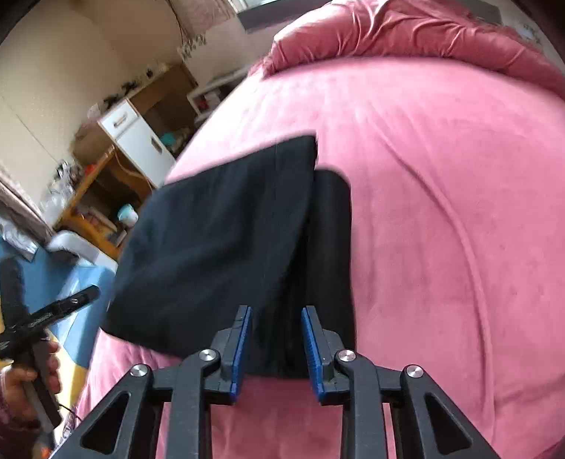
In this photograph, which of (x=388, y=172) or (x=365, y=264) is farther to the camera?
(x=388, y=172)

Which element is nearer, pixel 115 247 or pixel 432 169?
pixel 432 169

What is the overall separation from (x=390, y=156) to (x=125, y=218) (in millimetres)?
1311

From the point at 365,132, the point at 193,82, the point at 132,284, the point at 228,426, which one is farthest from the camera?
the point at 193,82

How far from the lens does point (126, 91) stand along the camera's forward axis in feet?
4.61

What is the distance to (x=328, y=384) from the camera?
6.2 centimetres

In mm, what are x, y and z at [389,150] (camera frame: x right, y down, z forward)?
(142, -108, 269)

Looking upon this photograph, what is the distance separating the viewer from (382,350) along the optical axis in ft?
0.48

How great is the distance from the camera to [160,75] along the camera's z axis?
4.640 feet

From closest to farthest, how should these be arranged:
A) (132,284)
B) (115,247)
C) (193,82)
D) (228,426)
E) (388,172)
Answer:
(228,426), (132,284), (388,172), (115,247), (193,82)

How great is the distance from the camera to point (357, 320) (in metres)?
0.17

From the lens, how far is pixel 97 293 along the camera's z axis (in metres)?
0.21

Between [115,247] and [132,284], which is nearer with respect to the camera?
[132,284]

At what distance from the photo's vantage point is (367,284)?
181 millimetres

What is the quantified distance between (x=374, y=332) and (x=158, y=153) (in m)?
1.66

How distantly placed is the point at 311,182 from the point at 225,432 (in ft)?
0.77

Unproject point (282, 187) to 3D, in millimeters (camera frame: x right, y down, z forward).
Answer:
(0, -34, 180)

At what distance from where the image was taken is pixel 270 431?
0.442 ft

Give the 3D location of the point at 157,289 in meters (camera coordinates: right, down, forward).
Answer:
(-0.114, 0.053, 0.181)

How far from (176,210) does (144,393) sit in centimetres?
21.4

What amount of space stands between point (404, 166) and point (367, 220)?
97 mm

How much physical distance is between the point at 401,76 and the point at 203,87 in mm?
1436

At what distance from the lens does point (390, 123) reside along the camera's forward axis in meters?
0.31
